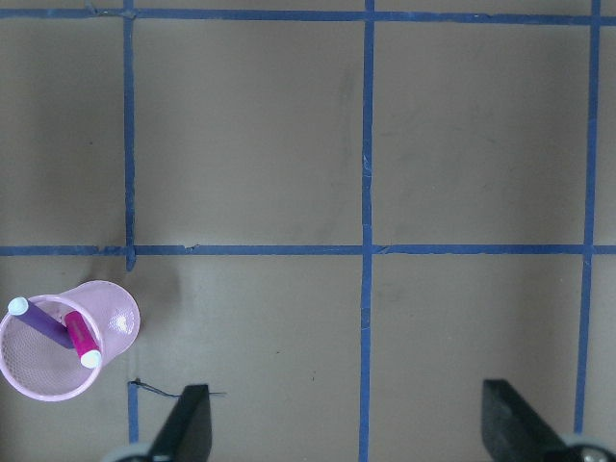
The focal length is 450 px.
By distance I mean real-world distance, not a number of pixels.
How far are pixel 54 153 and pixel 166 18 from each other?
0.583ft

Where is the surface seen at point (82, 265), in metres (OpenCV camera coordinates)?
(-0.236, 0.035, 0.464)

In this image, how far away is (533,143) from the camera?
470 millimetres

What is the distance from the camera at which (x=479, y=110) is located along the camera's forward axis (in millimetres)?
466

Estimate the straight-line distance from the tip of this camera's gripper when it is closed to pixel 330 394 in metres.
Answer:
0.342

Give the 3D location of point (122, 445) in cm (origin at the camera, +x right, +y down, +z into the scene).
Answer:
(-20.1, 22.9, 47.8)

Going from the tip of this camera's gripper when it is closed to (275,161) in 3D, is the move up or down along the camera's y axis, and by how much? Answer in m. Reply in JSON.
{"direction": "up", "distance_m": 0.130}

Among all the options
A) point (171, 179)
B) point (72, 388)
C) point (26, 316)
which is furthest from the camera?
point (171, 179)

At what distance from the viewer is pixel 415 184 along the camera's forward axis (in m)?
0.469

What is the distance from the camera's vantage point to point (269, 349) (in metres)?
0.476

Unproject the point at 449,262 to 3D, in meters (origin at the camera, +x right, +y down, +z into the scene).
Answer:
(0.148, 0.033, 0.476)

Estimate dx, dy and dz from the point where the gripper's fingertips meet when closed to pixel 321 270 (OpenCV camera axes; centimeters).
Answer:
(0.1, -1.6, 31.2)

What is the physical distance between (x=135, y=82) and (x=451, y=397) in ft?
1.540

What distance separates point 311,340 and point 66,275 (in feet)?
0.865

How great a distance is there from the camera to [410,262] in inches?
18.68

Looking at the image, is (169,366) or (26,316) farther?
(169,366)

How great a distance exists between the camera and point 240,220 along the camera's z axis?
466 millimetres

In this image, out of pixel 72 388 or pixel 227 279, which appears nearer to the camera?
pixel 72 388

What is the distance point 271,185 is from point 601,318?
1.259 ft

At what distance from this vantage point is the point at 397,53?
46.0 cm

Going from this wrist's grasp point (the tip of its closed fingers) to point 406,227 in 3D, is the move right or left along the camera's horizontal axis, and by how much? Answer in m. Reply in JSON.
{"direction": "right", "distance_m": 0.090}

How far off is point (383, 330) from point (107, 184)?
1.070ft

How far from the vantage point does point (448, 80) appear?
0.463m

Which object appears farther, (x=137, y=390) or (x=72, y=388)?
(x=137, y=390)

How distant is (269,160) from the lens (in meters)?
0.463

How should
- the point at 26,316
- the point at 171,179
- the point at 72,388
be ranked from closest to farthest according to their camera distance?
the point at 26,316
the point at 72,388
the point at 171,179

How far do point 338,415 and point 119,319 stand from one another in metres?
0.247
